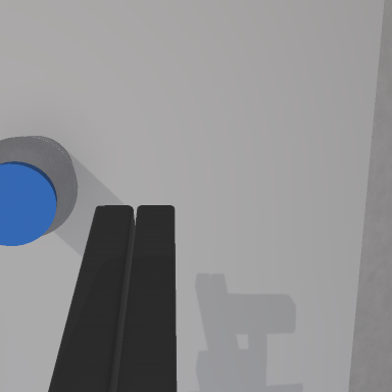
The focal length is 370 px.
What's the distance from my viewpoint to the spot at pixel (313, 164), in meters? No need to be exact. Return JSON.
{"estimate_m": 0.33}
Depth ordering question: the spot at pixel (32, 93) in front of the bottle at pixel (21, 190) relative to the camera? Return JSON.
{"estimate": false}
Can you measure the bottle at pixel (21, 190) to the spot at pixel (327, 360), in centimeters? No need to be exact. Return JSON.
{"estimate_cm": 36}
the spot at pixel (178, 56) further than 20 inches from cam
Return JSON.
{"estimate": false}
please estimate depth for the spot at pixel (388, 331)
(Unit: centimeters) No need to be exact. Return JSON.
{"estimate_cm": 161}
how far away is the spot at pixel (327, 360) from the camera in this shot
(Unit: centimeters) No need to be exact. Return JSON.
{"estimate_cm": 38}
